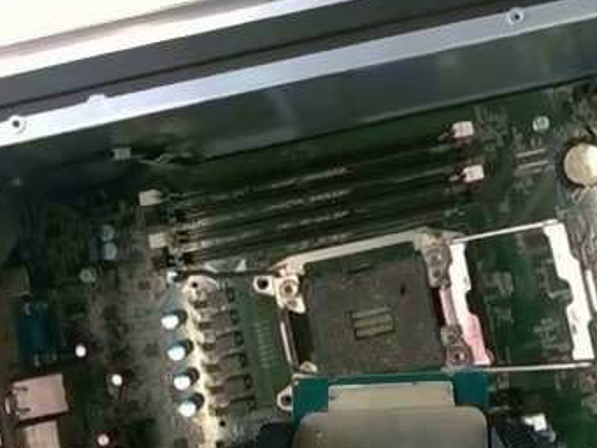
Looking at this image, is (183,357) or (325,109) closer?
(325,109)

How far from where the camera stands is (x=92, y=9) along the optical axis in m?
0.369

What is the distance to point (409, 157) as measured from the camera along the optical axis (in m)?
0.327

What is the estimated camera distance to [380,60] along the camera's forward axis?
184mm

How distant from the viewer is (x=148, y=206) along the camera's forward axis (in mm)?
329

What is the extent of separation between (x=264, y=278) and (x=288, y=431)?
7.13 inches

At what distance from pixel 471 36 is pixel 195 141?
16.6 cm

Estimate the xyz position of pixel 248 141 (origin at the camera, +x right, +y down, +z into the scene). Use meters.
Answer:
(-0.024, -0.040, 0.339)

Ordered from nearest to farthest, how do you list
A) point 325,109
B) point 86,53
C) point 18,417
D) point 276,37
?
point 276,37 → point 325,109 → point 18,417 → point 86,53

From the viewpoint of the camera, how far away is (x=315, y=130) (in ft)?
1.065

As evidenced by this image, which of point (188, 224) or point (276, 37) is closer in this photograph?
point (276, 37)

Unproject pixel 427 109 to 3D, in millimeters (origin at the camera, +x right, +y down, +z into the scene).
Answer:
(61, -54, 325)

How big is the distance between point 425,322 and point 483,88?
11.0 centimetres

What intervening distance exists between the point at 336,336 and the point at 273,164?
86mm

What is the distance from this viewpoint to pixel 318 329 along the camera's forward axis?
1.078ft

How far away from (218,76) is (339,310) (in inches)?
6.56

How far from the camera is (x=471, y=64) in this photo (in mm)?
248

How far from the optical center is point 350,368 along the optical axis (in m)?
0.327

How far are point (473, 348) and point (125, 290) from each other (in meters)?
0.165

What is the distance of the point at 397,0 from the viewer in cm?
18.3

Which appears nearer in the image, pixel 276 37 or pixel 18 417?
pixel 276 37

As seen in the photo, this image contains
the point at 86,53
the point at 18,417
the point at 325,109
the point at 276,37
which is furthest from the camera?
the point at 86,53

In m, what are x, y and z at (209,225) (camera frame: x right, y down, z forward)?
(-0.041, 0.001, 0.336)
